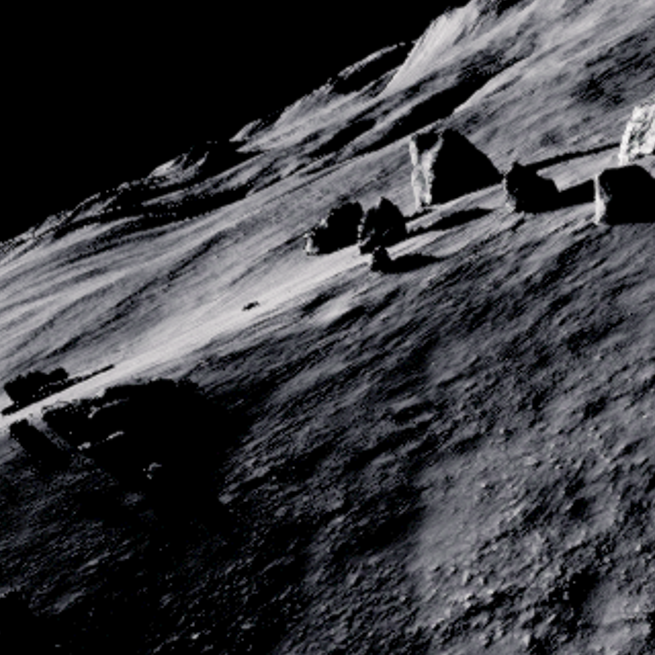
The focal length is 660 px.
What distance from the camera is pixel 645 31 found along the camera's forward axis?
75.2m

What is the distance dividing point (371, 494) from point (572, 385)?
3.87 metres

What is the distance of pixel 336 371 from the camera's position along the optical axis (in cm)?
1510

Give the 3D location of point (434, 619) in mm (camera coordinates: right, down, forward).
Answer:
(1327, 3598, 7610)

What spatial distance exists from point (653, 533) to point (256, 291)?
39995 millimetres

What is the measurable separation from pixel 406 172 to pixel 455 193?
22872mm

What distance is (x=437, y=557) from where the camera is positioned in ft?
28.0

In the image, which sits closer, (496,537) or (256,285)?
(496,537)

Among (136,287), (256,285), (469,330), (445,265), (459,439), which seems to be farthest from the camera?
(136,287)

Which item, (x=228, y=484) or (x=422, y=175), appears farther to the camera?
(x=422, y=175)

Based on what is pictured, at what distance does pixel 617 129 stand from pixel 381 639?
144ft

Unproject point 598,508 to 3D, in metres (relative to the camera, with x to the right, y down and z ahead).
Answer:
(3.55, 2.36, 8.02)

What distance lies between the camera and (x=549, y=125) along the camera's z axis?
55715 millimetres

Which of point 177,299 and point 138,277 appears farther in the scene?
point 138,277

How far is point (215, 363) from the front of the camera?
59.9 ft

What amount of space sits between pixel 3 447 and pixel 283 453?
8.61m

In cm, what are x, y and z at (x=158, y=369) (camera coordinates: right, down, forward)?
(-485, 131, 1976)

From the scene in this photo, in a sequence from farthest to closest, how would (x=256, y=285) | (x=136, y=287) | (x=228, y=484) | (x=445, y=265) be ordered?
(x=136, y=287)
(x=256, y=285)
(x=445, y=265)
(x=228, y=484)

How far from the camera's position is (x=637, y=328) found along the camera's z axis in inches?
450

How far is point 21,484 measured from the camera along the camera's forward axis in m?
14.6

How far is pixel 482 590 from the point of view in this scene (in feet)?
25.2

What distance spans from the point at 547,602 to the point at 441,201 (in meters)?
38.2

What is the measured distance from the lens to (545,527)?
8.14 m
